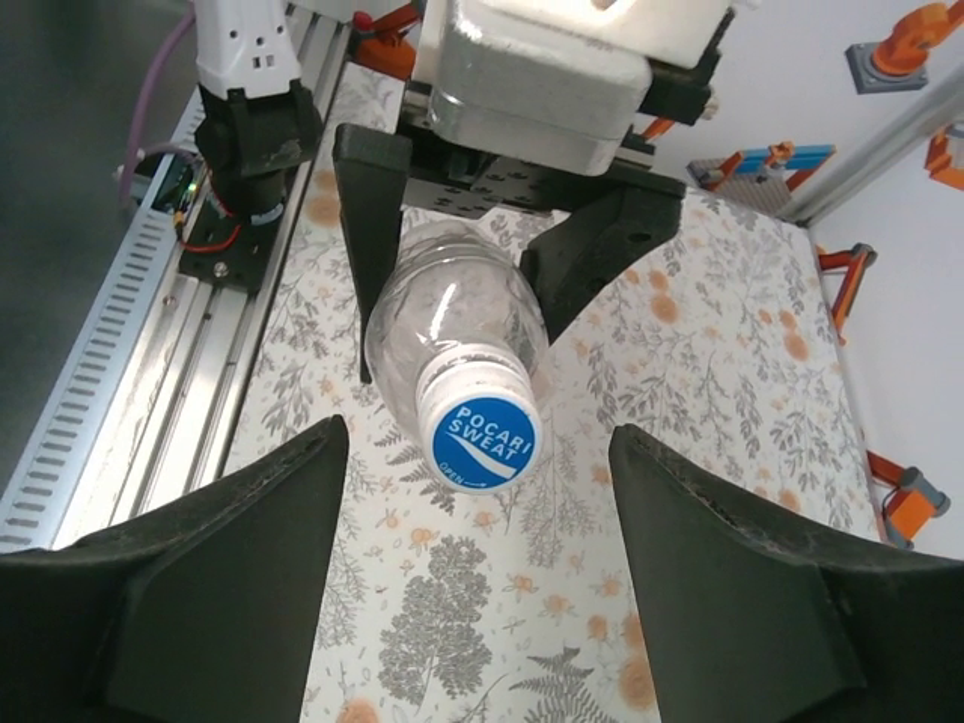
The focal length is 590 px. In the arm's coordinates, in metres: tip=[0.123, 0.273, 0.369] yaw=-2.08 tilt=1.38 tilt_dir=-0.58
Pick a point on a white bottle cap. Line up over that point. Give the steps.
White bottle cap: pixel (479, 425)
Spot straight below the gripper: (478, 435)
Error right in the image ≈ -0.004 m
Error up in the image ≈ -0.002 m
Image right, in the arm's axes = (cos(yaw), sin(yaw)) = (cos(-2.08), sin(-2.08)) = (-0.487, -0.873)
Image up, in the arm's axes = (-sin(yaw), cos(yaw)) = (0.873, -0.487)
Move = error right * image right + error up * image up = -0.004 * (-0.487, -0.873) + (-0.002) * (0.873, -0.487) = (0.000, 0.004) m
New position = tip + move = (0.123, 0.273) + (0.000, 0.004) = (0.123, 0.277) m
Distance to move = sqrt(0.000^2 + 0.004^2) = 0.004 m
Lined up before the move (within 0.02 m)? 0.004 < 0.02, so yes
